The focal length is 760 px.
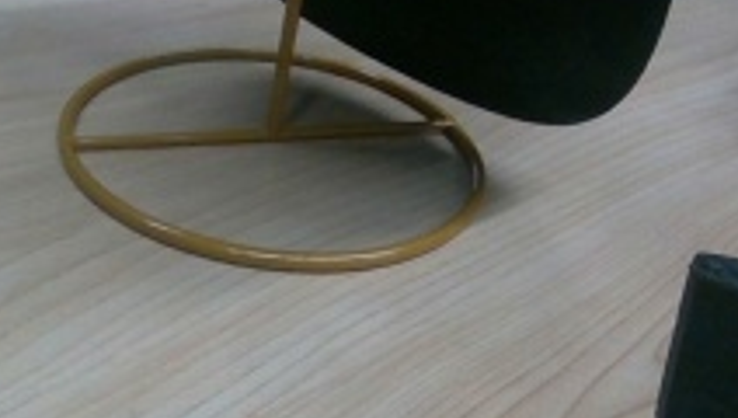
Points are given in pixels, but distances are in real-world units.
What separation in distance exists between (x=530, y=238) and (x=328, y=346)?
0.096 m

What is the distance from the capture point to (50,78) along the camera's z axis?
30.1 centimetres

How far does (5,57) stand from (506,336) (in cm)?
23.6

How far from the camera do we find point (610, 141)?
0.349 meters

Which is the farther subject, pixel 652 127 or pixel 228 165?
pixel 652 127

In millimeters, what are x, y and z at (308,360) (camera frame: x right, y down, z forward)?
(-16, 40, 197)

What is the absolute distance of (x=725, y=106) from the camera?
407 mm

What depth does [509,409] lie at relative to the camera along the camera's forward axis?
198 mm

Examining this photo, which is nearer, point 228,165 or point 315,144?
point 228,165

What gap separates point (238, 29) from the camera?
1.254ft

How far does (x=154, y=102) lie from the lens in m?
0.298

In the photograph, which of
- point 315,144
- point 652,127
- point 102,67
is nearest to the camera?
point 315,144

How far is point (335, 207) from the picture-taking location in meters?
0.261

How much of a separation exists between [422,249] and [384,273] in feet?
0.058

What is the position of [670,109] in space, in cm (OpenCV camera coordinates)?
(14.0, -4.6, 39.2)

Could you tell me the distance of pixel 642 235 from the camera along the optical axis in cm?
28.5

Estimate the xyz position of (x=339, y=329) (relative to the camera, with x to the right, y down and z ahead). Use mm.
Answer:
(-9, 33, 210)

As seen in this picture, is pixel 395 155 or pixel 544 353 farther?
pixel 395 155

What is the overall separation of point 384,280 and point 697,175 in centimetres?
16.7

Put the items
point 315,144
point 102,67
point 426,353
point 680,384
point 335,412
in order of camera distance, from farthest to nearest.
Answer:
point 102,67, point 315,144, point 426,353, point 335,412, point 680,384

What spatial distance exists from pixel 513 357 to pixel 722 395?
13.0 centimetres

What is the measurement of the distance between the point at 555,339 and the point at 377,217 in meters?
0.069

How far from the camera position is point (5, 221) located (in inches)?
8.56
